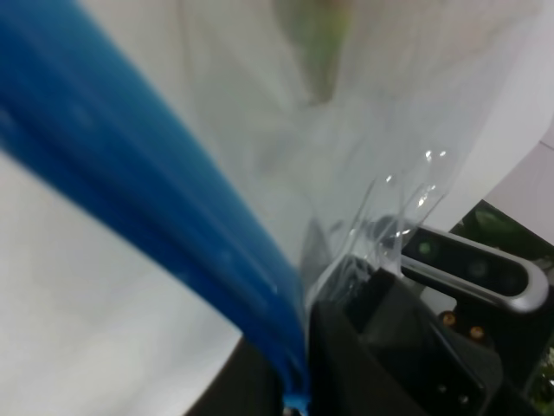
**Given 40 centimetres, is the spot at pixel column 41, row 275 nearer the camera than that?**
yep

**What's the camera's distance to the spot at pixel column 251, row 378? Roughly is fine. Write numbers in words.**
nine centimetres

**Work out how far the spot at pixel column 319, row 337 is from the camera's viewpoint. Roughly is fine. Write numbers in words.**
ten centimetres

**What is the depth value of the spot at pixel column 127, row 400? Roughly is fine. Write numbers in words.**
twenty-eight centimetres

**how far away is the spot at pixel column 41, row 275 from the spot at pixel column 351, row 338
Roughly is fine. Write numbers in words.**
thirteen centimetres

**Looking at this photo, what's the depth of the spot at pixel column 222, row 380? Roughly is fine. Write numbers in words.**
nine centimetres

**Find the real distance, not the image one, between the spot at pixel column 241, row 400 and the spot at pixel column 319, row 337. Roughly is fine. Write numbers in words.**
three centimetres

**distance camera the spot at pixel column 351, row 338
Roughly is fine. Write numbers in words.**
ten centimetres

